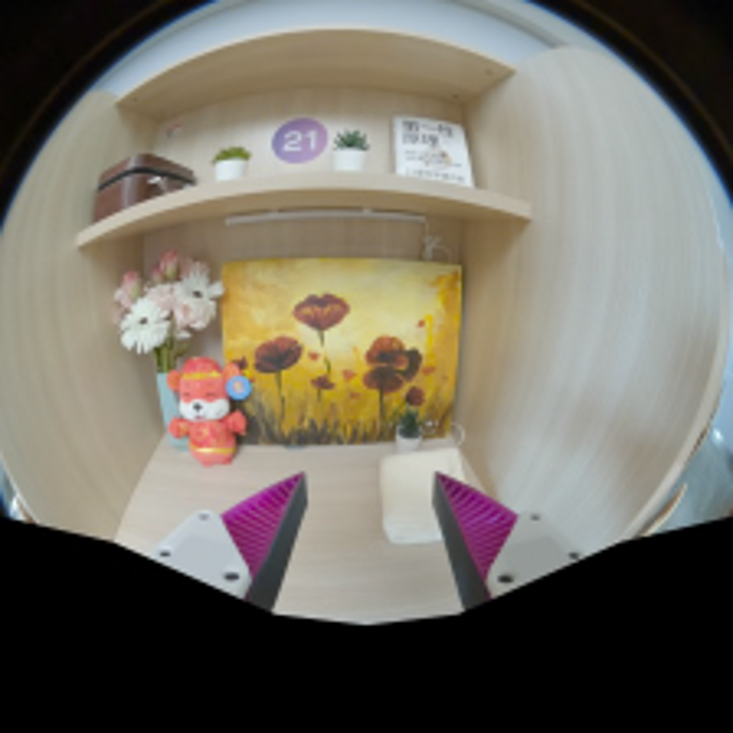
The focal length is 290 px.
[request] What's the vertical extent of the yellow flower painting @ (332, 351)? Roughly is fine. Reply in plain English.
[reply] It's 375 millimetres tall.
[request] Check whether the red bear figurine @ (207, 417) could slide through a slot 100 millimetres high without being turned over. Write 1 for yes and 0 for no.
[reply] 0
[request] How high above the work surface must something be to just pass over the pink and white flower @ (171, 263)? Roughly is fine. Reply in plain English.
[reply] It reaches 425 millimetres.
